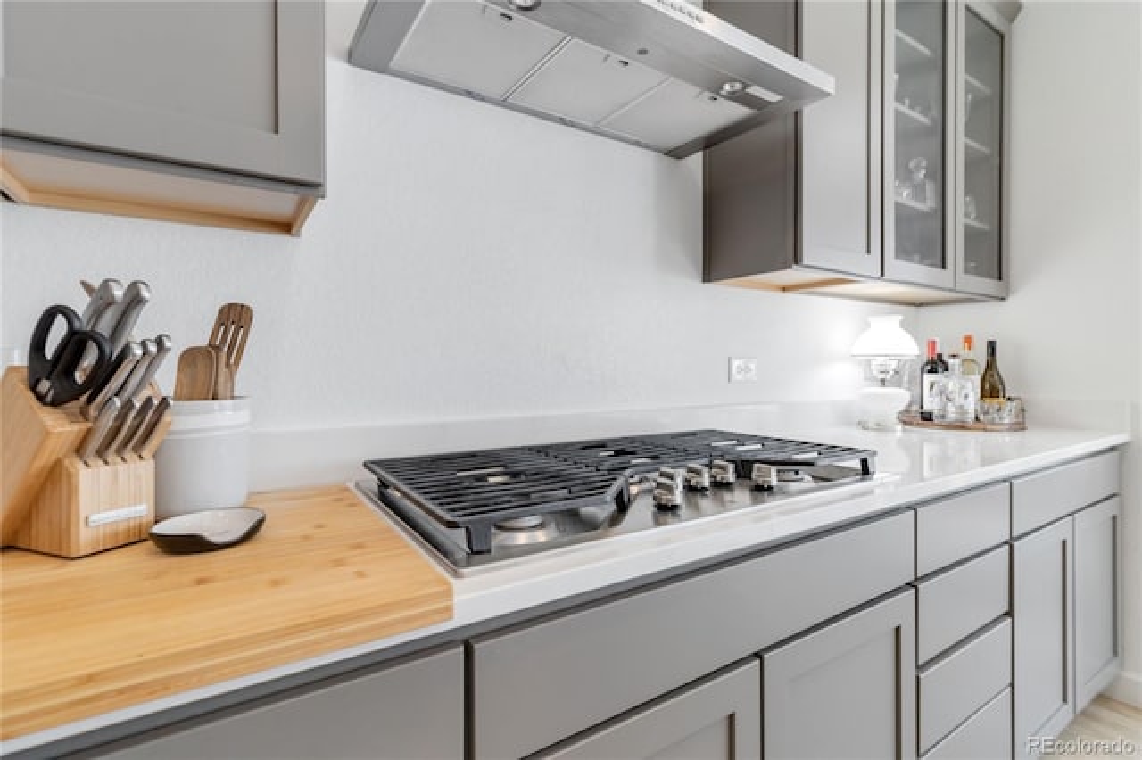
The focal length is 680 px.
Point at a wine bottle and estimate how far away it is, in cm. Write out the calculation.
Location: (932, 379)
Edges: (926, 420), (935, 339)
Apparent size = √((935 - 926)² + (420 - 339)²) = 81 px
Real size ≈ 26.0 cm
Distance from the camera = focal length × real size / apparent size = 680 × 26.0 / 81 = 218.3 cm
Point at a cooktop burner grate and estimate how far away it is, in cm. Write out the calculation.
Location: (571, 477)
Edges: (379, 495), (875, 452)
Apparent size = √((875 - 379)² + (495 - 452)²) = 498 px
Real size ≈ 78.4 cm
Distance from the camera = focal length × real size / apparent size = 680 × 78.4 / 498 = 107.1 cm
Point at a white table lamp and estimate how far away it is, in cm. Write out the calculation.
Location: (884, 370)
Edges: (878, 429), (887, 314)
Apparent size = √((887 - 878)² + (429 - 314)²) = 115 px
Real size ≈ 34.4 cm
Distance from the camera = focal length × real size / apparent size = 680 × 34.4 / 115 = 203.4 cm
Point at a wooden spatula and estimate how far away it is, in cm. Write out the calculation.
Location: (232, 332)
Edges: (231, 373), (234, 304)
Apparent size = √((234 - 231)² + (373 - 304)²) = 69 px
Real size ≈ 10.6 cm
Distance from the camera = focal length × real size / apparent size = 680 × 10.6 / 69 = 104.5 cm
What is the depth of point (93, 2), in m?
0.78
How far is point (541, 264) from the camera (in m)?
1.49
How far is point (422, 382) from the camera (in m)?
1.33
